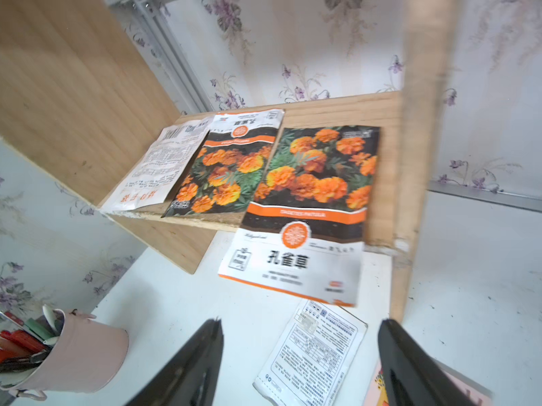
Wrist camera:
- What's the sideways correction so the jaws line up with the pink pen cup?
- left 0.320 meters
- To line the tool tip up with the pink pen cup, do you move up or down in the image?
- down
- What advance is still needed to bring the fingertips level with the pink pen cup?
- 0.138 meters
